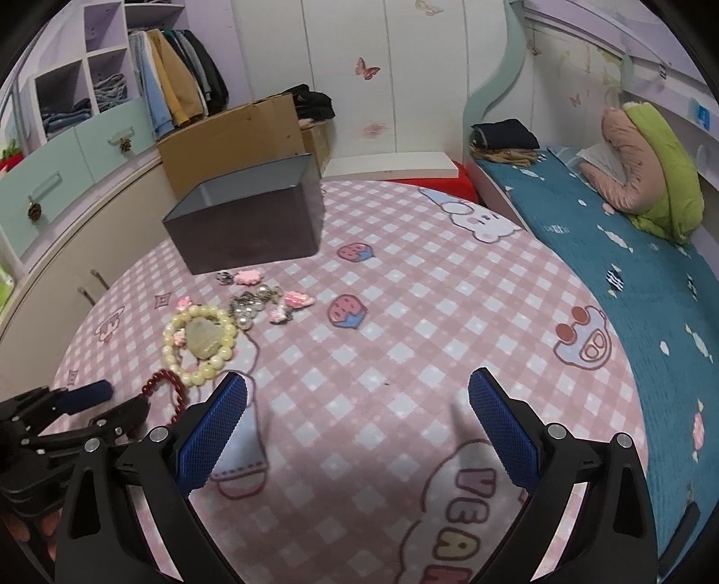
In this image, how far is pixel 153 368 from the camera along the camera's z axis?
0.177 metres

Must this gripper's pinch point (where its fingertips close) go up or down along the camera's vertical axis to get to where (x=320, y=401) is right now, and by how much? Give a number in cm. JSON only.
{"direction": "down", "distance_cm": 2.1}

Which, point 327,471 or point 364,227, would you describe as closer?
point 327,471

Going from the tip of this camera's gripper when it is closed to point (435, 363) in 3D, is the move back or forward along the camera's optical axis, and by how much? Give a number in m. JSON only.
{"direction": "forward", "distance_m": 0.026}

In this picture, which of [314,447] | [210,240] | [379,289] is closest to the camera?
[314,447]

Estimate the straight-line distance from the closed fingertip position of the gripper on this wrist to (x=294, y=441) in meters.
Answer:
0.052

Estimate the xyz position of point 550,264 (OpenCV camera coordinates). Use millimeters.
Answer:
(169, -30, 196)

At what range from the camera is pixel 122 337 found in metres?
0.207

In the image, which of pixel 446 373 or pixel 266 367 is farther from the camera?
pixel 266 367

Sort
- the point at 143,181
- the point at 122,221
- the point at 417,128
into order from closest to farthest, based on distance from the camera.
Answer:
the point at 122,221 < the point at 143,181 < the point at 417,128

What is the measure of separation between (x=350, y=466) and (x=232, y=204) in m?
0.205

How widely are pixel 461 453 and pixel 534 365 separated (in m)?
0.072

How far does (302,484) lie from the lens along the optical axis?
0.116m

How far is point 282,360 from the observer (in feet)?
0.562

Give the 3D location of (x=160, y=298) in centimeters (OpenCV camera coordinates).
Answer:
(-20.3, -0.1, 23.9)

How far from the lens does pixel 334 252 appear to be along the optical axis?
0.798 ft

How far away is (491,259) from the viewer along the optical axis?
0.690 ft

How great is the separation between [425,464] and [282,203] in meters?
0.202

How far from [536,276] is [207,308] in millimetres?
266

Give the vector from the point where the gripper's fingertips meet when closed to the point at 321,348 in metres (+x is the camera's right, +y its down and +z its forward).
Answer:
(-0.022, -0.005, 0.045)

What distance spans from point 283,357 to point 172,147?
0.961m

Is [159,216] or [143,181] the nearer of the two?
[143,181]

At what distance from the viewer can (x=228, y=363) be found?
0.175 meters

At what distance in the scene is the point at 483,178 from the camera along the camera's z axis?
43.22 inches

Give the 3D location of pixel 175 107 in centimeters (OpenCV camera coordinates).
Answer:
(-70.3, -75.4, 72.1)

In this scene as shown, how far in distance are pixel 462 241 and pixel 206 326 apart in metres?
0.225

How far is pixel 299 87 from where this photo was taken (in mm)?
922
